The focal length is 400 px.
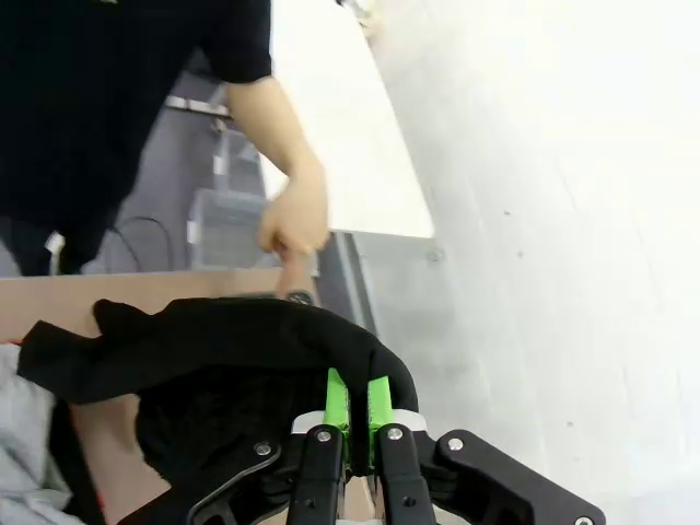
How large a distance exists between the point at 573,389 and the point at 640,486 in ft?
1.67

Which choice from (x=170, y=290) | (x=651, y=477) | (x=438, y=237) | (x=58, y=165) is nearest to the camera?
(x=58, y=165)

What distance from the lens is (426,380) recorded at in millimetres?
1831

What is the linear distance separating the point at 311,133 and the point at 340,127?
0.14 meters

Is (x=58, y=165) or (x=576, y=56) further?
(x=576, y=56)

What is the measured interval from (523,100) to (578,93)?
0.821ft

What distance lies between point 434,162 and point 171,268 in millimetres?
1279

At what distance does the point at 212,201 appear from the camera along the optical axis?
1.63 metres

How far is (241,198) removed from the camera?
5.638 feet

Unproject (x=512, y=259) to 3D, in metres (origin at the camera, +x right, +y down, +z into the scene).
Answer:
(0.665, -0.020, 1.516)

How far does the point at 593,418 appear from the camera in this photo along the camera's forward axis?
4.004ft

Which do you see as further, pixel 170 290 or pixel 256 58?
pixel 170 290

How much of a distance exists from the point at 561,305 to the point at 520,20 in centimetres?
125.7

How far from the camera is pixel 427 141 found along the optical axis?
1.85 m

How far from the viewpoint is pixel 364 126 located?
1219 mm

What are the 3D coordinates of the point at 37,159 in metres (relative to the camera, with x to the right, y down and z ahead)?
(-0.452, -0.154, 0.434)

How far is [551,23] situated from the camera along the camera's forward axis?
1311 millimetres

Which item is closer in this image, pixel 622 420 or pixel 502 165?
pixel 622 420

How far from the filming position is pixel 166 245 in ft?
5.08

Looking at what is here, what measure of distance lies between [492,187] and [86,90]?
5.009 feet

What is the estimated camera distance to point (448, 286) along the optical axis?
69.08 inches

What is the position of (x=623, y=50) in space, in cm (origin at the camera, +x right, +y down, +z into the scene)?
(106.0, -82.3, 109.2)

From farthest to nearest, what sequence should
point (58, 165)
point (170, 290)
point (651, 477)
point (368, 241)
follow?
point (368, 241)
point (651, 477)
point (170, 290)
point (58, 165)
